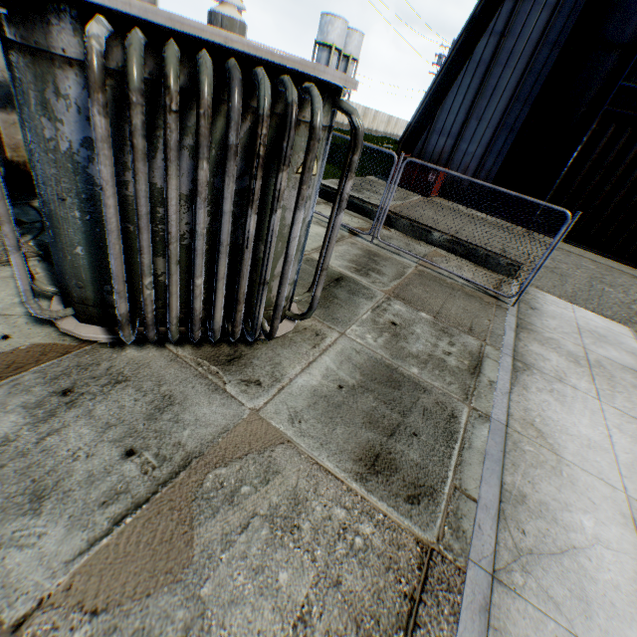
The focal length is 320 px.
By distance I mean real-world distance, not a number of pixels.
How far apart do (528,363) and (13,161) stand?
32.5ft

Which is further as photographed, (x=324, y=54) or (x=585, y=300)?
(x=324, y=54)

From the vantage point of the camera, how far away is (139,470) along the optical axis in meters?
2.56

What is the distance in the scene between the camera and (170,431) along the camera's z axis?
289 centimetres

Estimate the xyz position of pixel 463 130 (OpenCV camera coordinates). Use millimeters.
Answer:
(6089, -7888, 13391)

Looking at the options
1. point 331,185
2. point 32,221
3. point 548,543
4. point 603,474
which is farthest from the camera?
point 331,185

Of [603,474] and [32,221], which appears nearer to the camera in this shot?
[603,474]

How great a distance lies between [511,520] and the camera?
3002mm

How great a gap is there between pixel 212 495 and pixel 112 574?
727mm

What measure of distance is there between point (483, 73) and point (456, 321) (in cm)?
1213

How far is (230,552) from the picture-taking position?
89.3 inches

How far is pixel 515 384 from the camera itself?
4.82 metres

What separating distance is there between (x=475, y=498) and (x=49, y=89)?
4902mm

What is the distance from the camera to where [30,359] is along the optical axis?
3.13 meters

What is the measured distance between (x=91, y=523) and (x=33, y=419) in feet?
3.62

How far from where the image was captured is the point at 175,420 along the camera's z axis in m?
2.99

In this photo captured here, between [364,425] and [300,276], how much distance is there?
129 inches

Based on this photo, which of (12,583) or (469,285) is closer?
(12,583)

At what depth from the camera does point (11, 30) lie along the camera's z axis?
7.07ft

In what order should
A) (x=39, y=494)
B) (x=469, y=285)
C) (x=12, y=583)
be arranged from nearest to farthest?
(x=12, y=583) → (x=39, y=494) → (x=469, y=285)

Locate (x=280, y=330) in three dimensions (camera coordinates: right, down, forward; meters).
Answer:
(-0.50, 0.16, 4.17)

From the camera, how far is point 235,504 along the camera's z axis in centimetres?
253

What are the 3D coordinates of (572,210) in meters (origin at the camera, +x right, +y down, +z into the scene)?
(9.92, -4.21, 12.43)
